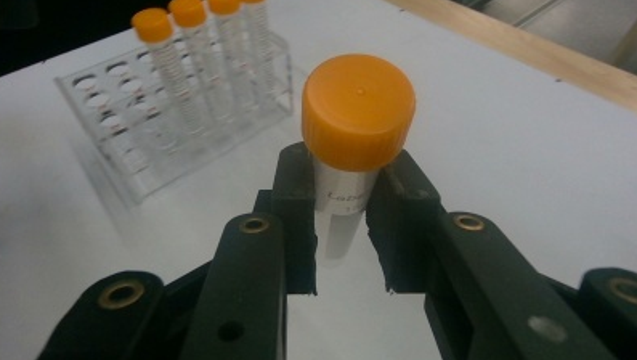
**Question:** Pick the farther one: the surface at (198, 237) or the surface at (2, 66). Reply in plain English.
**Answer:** As for the surface at (198, 237) and the surface at (2, 66), the farther away is the surface at (2, 66).

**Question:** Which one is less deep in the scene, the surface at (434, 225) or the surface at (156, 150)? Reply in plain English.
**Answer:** Looking at the surface at (434, 225) and the surface at (156, 150), the camera sits closer to the surface at (434, 225).

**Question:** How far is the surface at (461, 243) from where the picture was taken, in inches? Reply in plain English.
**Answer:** The depth of the surface at (461, 243) is 2.7 in.

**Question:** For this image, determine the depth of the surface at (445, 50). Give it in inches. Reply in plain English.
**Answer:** In camera coordinates, the surface at (445, 50) has a depth of 15.0 in.

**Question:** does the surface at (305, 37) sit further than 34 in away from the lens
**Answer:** No.

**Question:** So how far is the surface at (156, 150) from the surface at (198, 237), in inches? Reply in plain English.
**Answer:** The surface at (156, 150) and the surface at (198, 237) sit about 2.9 in from each other.

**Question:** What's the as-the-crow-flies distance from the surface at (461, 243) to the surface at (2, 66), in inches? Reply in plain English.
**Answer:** As the crow flies, the surface at (461, 243) to the surface at (2, 66) is 21.3 in.

